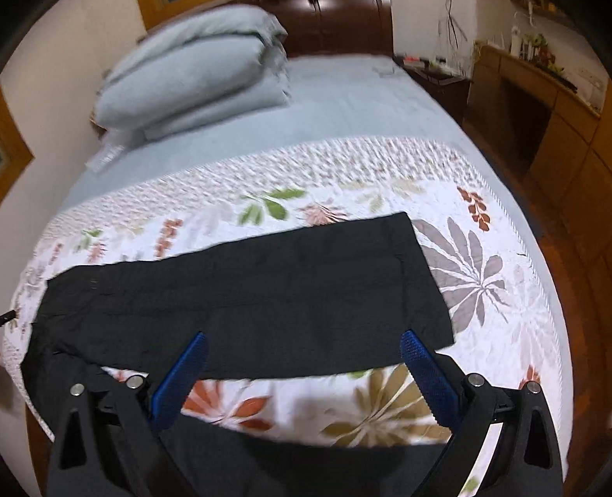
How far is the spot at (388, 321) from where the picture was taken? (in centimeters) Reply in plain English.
Looks like 27.3cm.
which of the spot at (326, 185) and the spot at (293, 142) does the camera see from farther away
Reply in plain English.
The spot at (293, 142) is the more distant one.
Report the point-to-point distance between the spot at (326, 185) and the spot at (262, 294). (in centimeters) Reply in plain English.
approx 22.8cm
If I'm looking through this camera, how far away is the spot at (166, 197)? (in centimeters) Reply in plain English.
Maybe 51.0cm.
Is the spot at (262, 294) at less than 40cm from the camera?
yes
